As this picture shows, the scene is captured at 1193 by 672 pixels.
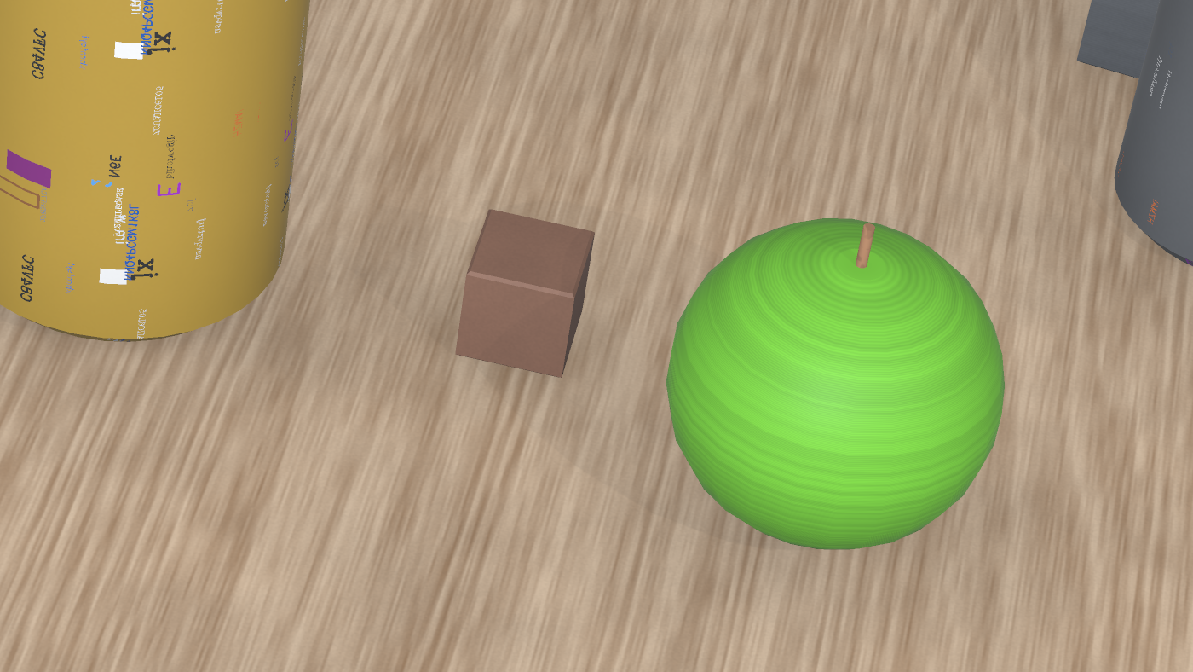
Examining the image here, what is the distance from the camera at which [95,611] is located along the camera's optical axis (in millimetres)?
874

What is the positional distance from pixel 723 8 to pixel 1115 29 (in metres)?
0.100

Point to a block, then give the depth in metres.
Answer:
[524,292], 0.935 metres

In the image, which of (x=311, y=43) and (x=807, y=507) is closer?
(x=807, y=507)

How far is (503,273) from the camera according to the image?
936 millimetres

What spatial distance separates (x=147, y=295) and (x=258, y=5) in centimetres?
7.7

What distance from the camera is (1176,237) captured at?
1002 mm

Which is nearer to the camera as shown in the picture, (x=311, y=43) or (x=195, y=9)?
(x=195, y=9)

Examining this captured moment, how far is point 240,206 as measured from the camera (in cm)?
92.2

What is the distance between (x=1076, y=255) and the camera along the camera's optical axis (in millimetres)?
1009

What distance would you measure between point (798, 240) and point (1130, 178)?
0.146 meters

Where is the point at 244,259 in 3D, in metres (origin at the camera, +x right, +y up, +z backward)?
(-0.079, 0.017, -0.934)

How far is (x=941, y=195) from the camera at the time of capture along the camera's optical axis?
1020 mm

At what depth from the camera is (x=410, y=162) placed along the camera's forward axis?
1.003 m

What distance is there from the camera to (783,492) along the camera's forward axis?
882 millimetres

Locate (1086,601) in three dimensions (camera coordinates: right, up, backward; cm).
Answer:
(10.7, -5.8, -91.5)

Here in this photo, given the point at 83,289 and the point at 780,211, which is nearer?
the point at 83,289

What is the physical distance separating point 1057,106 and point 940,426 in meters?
0.197
